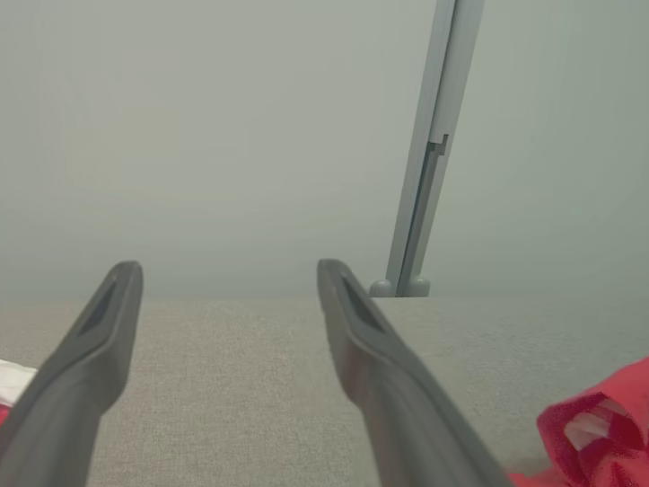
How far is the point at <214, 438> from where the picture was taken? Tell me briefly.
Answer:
29.3 centimeters or so.
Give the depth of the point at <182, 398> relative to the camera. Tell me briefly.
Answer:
Depth: 32.2 centimeters.
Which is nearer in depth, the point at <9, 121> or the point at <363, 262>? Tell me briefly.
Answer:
The point at <9, 121> is closer to the camera.
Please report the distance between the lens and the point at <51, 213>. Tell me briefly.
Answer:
I'd estimate 62.5 centimeters.
